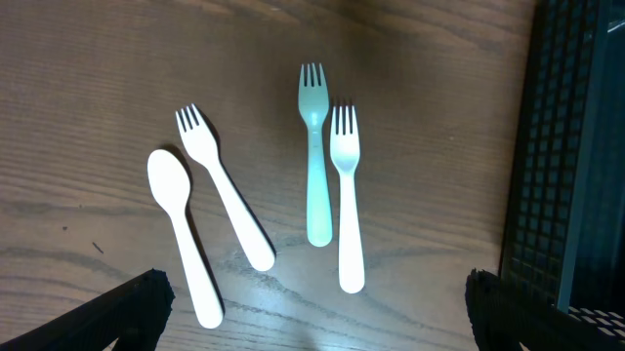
Prompt: After the wrist spins the camera 360 degrees about its viewing axis, where does the black basket at (562, 253) appear, left or right?
Response: right

Prompt: If a robot asked for the leftmost of the mint fork at (313, 101) and the white spoon at (170, 184) picked the mint fork at (313, 101), did it make a mistake?
Response: yes

Prompt: Would the mint fork at (313, 101) have to move leftward in the image to sit directly above or below the white spoon at (170, 184)?
Response: yes

Prompt: Tearing strips off a print of this image starting at its bottom, which of the mint fork at (313, 101) or the white spoon at (170, 184) is torn away first?
Response: the white spoon

Prompt: If this photo were turned upside down, which would then appear lower in it: the mint fork at (313, 101) or the white spoon at (170, 184)?
Response: the mint fork

